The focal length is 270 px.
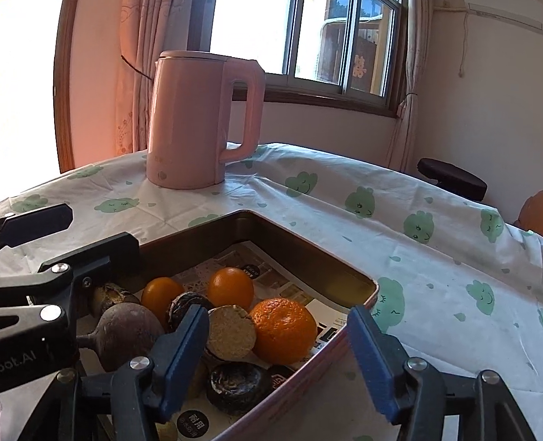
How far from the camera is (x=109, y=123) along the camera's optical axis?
854 mm

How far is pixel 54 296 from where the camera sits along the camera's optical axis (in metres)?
0.067

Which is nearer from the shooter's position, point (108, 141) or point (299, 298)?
point (299, 298)

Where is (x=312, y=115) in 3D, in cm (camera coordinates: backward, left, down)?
(-149.6, -23.8, -62.3)

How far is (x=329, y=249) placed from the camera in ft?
0.945

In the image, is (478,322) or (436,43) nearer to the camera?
(478,322)

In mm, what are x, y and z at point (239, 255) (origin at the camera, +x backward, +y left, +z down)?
(-262, 31, 35)

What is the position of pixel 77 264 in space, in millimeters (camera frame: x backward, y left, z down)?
(-90, 81, 17)

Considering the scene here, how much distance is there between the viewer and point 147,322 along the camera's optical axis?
0.432ft

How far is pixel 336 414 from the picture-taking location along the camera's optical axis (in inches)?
5.15

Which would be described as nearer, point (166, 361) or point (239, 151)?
point (166, 361)

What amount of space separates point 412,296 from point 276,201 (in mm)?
221

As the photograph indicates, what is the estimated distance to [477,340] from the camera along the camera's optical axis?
17.9 centimetres

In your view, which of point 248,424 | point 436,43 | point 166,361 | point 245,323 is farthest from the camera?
point 436,43

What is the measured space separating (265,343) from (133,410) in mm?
109

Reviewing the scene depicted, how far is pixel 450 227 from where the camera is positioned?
0.318 meters

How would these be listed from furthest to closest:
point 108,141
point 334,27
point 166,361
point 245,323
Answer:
1. point 334,27
2. point 108,141
3. point 245,323
4. point 166,361

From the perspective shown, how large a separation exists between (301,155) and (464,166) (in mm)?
2221

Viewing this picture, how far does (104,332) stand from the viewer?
0.121m

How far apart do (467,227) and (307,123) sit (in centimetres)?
132.2

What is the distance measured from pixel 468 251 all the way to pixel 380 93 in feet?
6.901

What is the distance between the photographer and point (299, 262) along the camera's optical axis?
0.233 metres

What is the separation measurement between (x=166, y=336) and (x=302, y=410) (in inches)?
4.12
